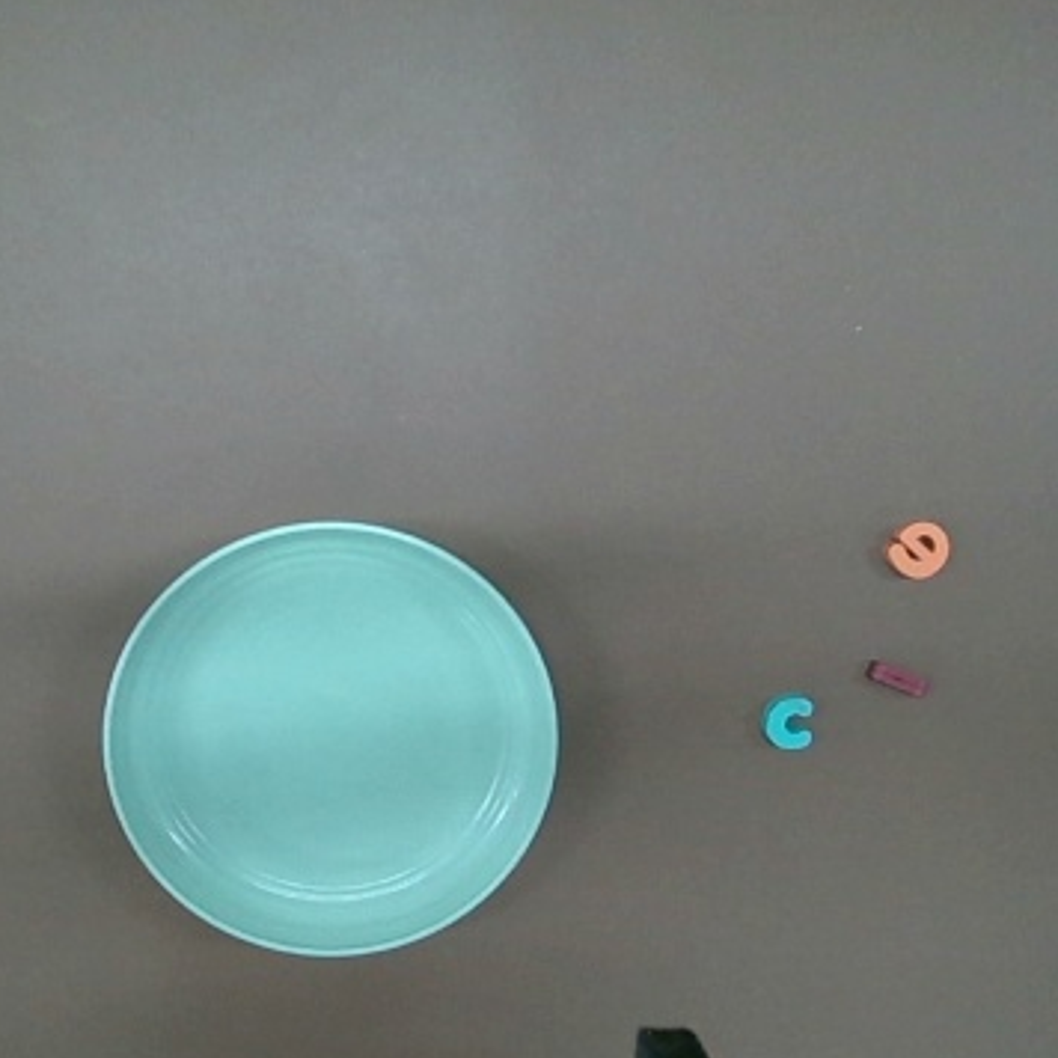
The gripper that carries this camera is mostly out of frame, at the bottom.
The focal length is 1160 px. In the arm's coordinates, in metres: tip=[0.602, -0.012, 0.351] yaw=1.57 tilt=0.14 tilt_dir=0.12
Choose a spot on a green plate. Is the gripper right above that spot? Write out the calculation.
Green plate: at (334, 738)
Spot straight below the gripper: (333, 577)
Offset right in the picture ≈ -0.002 m
Offset up in the picture ≈ -0.074 m
Picture right, in the arm's axes = (cos(yaw), sin(yaw)) = (cos(1.57), sin(1.57)) = (0.001, 1.000)
Picture up, in the arm's axes = (-sin(yaw), cos(yaw)) = (-1.000, 0.001)
Move = offset right * picture right + offset up * picture up = -0.002 * (0.001, 1.000) + (-0.074) * (-1.000, 0.001) = (0.074, -0.002) m
Goal = tip + move = (0.602, -0.012) + (0.074, -0.002) = (0.676, -0.014) m
Distance to move = sqrt(0.074^2 + (-0.002)^2) = 0.074 m
Lined up (within 0.02 m)? 0.074 >= 0.02, so no
